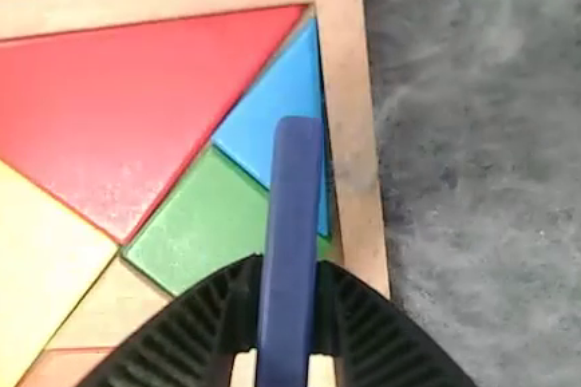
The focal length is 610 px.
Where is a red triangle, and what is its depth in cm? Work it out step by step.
Position in the image: (113, 102)
Edges: (92, 30), (119, 242)
Apparent size = √((119 − 92)² + (242 − 30)²) = 214 px
Actual size ≈ 4.9 cm
Depth = focal length × actual size ÷ apparent size = 610 × 4.9 ÷ 214 = 14.0 cm
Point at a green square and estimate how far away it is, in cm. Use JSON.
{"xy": [200, 229], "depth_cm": 14.3}
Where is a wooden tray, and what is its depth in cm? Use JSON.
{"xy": [347, 89], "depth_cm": 13.1}
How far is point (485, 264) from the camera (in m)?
0.151
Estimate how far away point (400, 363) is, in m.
0.097
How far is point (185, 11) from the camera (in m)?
0.128
